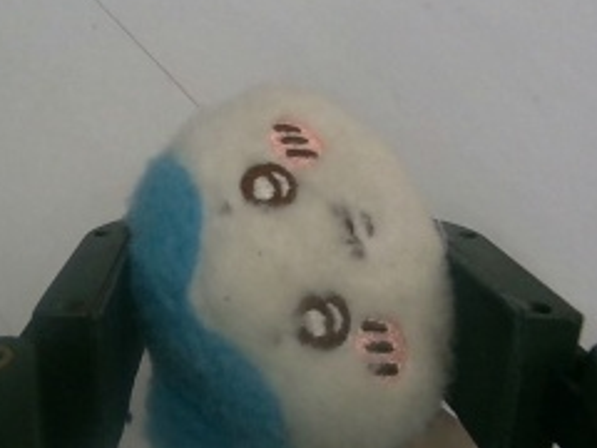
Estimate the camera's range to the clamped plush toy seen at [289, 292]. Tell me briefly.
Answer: Approximately 6.4 cm.
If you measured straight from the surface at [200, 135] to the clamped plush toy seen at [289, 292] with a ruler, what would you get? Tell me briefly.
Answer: They're about 2.5 cm apart.
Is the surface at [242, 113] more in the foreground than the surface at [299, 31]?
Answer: yes
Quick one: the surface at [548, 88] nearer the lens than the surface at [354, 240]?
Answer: no
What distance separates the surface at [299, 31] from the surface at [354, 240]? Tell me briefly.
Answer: approx 15.2 cm
